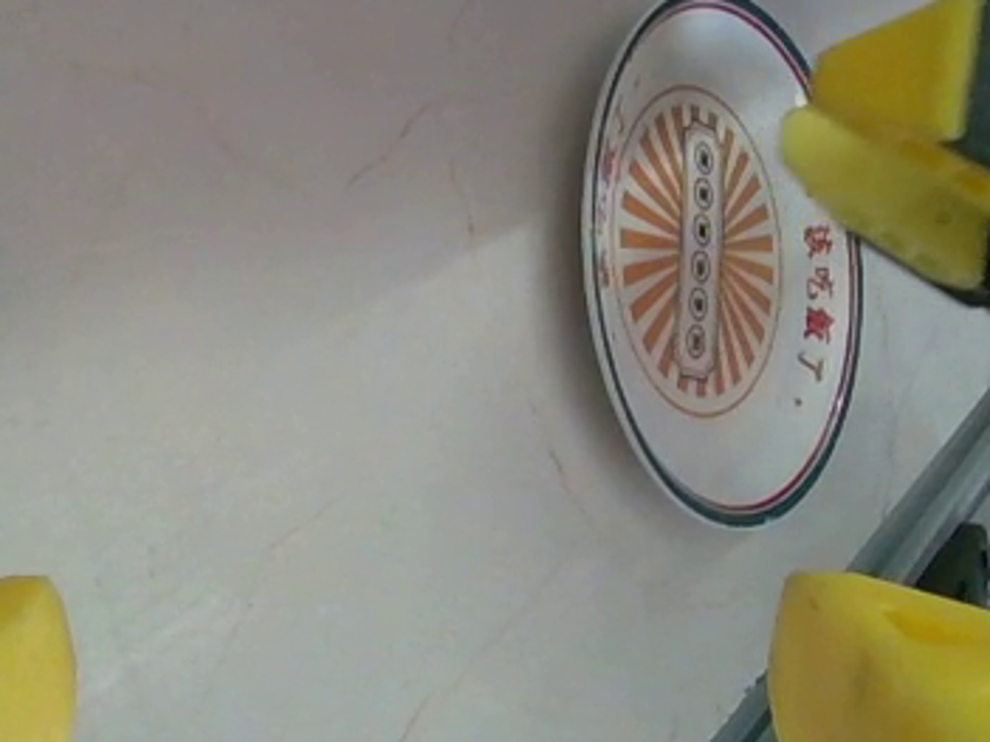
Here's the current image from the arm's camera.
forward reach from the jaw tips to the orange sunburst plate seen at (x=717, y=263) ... 27.7 centimeters
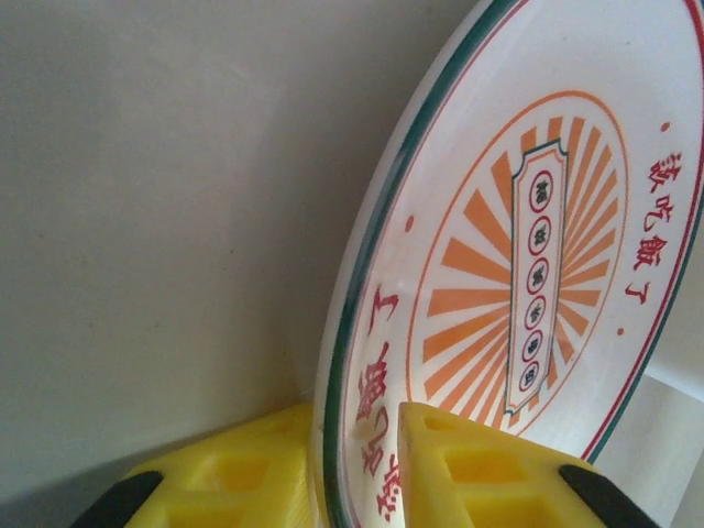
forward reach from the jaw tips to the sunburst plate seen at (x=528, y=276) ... 3.4 centimeters
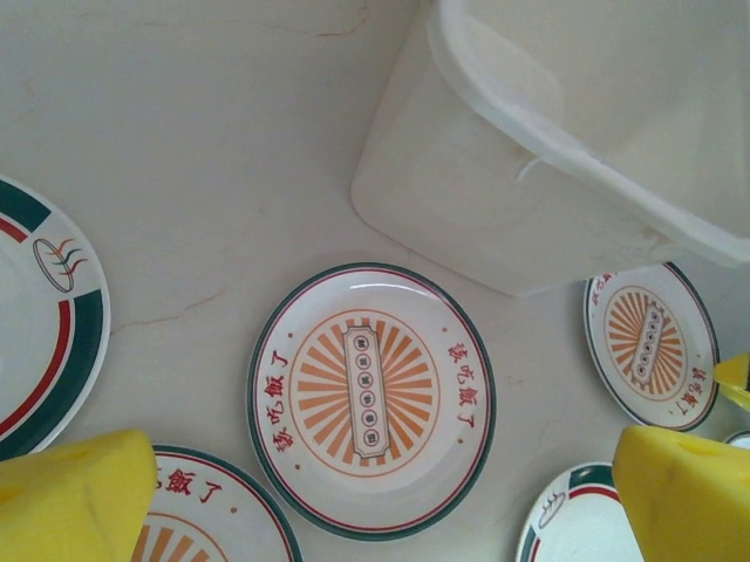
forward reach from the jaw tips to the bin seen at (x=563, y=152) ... 14.0 centimeters
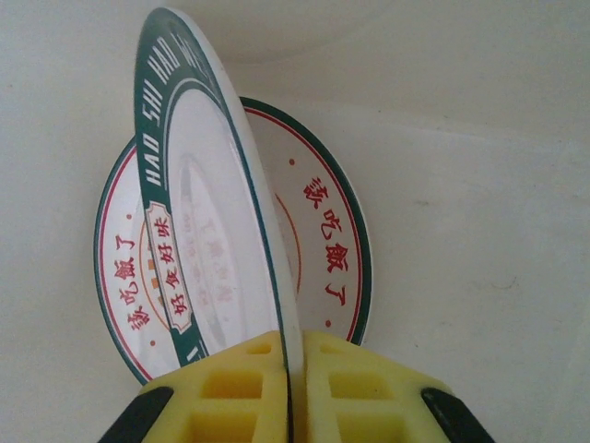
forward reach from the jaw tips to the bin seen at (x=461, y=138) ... 9.3 centimeters
